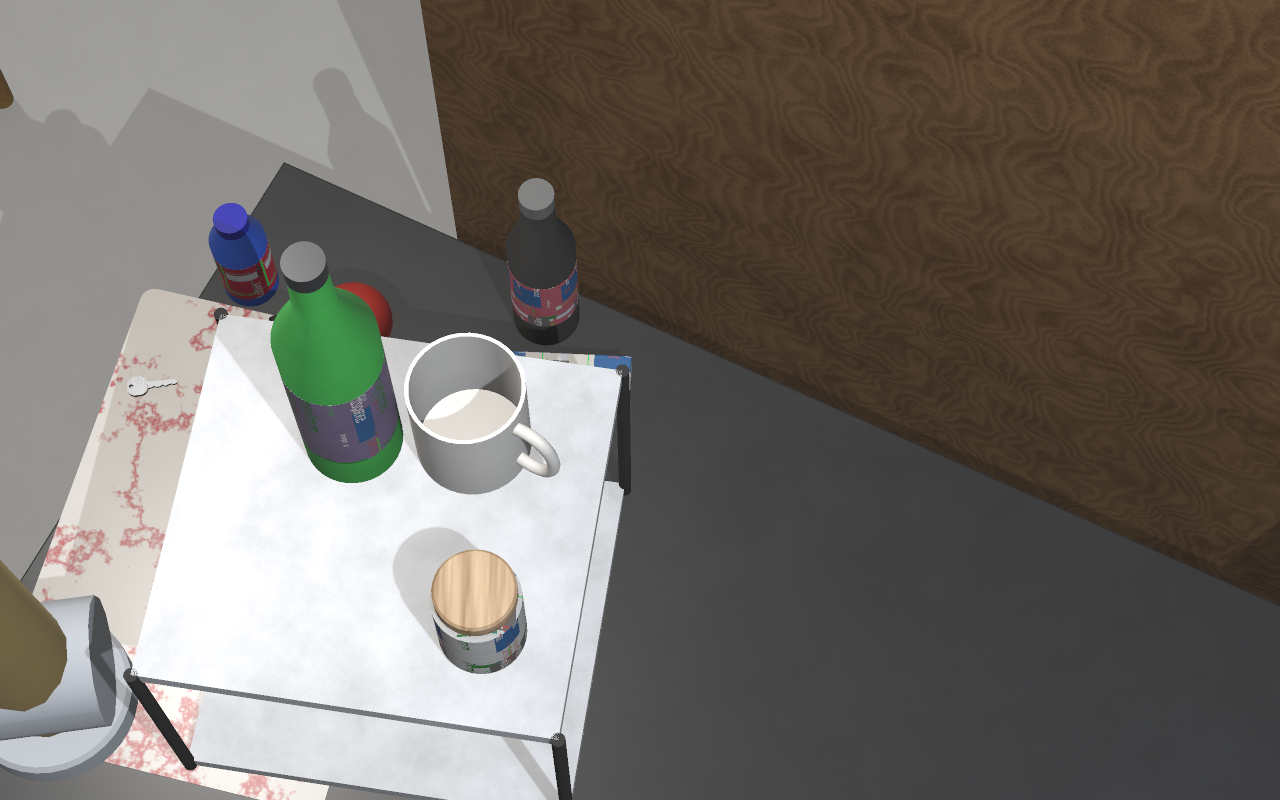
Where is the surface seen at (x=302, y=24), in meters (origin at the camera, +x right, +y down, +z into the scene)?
(-0.450, -0.500, 3.186)

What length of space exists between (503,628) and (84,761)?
0.478m

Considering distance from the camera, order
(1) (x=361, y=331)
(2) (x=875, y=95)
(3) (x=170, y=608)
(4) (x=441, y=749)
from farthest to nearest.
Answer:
(2) (x=875, y=95)
(4) (x=441, y=749)
(3) (x=170, y=608)
(1) (x=361, y=331)

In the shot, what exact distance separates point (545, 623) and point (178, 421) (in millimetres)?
507

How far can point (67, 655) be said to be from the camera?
189.6 cm

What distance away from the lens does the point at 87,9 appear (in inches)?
125.81

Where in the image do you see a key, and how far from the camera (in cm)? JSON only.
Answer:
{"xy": [145, 385], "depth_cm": 214.1}

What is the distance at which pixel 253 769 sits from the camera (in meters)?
1.990

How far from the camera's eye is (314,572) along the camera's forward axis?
180.3 cm

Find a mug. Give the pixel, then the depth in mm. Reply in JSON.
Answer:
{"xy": [470, 407], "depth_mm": 1853}

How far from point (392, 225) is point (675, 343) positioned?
0.287m

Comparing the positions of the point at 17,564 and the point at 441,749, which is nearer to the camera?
the point at 441,749

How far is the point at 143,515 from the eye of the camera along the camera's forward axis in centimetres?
209.6

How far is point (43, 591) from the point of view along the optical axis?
81.41 inches

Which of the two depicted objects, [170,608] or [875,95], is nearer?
[170,608]

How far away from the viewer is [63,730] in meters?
1.933

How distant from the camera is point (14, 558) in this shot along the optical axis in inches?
113.61

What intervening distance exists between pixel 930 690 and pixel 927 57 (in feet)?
1.802

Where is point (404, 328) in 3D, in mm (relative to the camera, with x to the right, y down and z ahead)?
(-214, -65, 2169)
